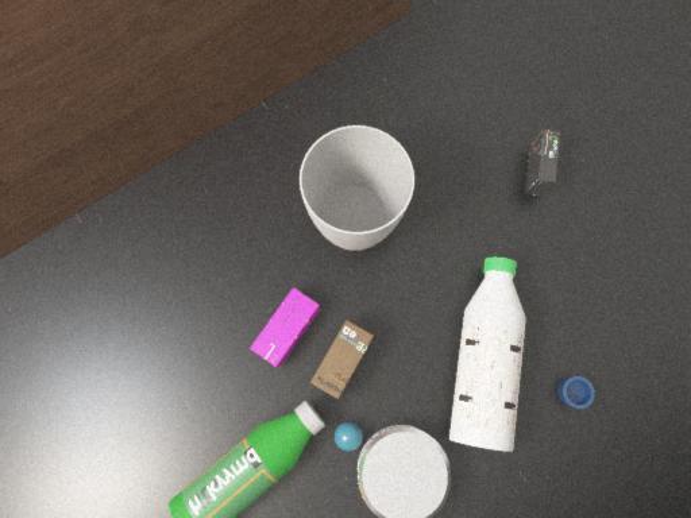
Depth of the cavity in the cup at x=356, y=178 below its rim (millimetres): 114 mm
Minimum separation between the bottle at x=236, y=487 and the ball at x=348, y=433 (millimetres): 12 mm
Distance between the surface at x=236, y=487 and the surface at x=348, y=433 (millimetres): 110 mm
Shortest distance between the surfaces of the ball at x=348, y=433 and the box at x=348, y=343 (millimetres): 23 mm
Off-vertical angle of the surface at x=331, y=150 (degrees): 4 deg
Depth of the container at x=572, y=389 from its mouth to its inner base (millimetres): 12 mm
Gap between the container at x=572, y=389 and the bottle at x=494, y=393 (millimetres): 49 mm
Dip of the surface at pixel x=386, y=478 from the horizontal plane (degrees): 0 deg
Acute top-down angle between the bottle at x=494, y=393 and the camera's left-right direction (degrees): 81 deg
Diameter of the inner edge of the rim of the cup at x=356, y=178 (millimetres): 94 mm
